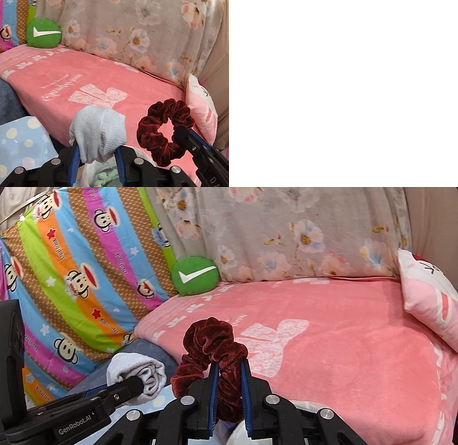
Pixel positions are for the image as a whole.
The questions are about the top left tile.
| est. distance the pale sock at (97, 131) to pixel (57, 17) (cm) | 125 |
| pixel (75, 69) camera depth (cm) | 76 |
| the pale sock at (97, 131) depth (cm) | 9 |
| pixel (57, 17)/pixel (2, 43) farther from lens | pixel (57, 17) |
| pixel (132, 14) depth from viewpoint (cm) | 77 |
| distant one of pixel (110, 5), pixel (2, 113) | pixel (110, 5) |
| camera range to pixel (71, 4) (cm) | 83 |
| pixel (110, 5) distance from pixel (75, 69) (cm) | 55 |
